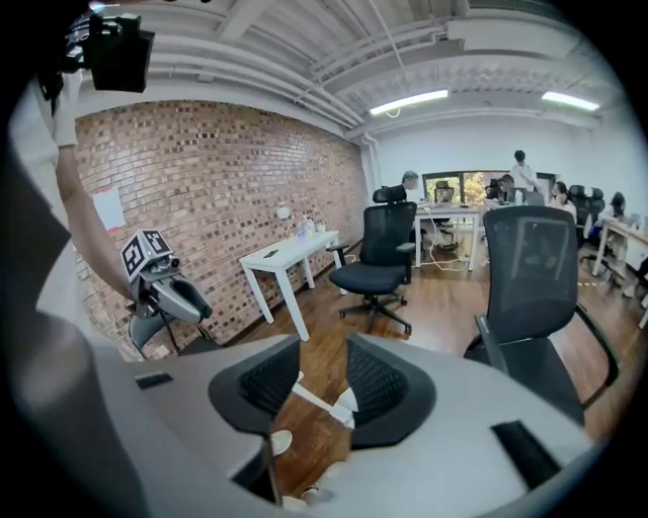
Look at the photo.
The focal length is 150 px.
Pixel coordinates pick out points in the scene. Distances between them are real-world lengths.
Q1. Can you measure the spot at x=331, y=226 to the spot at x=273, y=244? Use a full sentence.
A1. The spot at x=273, y=244 lies at a distance from the spot at x=331, y=226 of about 121.0 cm.

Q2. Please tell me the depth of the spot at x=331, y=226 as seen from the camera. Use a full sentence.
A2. From the viewpoint of this photo, the spot at x=331, y=226 is 251.5 cm away.

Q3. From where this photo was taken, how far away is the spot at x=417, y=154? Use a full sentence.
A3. The spot at x=417, y=154 has a depth from the camera of 272.1 cm.

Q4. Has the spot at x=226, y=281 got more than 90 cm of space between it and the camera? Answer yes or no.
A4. Yes

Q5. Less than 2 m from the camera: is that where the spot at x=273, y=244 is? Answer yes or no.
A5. Yes

